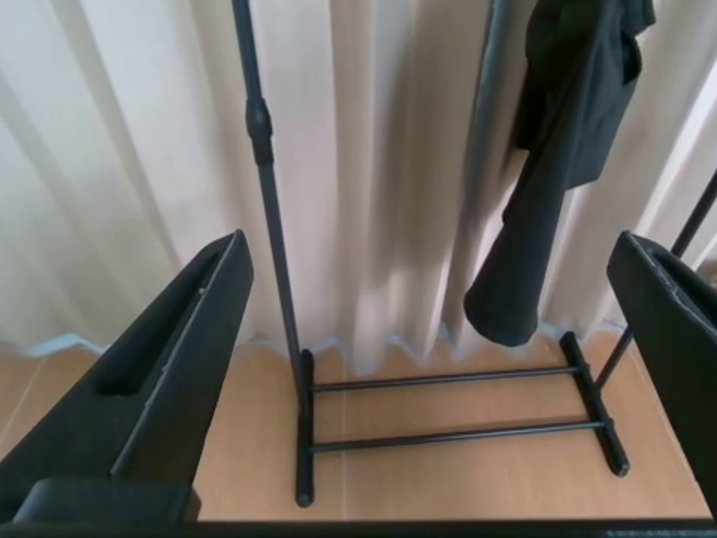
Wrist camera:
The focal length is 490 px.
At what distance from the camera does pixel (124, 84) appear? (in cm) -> The depth is 83.4 centimeters.
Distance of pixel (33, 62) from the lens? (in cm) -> It's 84.1 centimeters away.
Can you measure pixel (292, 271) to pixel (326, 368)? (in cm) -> About 34.9 centimeters, straight-line.
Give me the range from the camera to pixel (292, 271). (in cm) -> Around 119.9 centimeters.
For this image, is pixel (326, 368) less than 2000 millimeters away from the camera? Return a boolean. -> True
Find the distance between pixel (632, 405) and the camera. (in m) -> Somewhere near 1.271 meters.
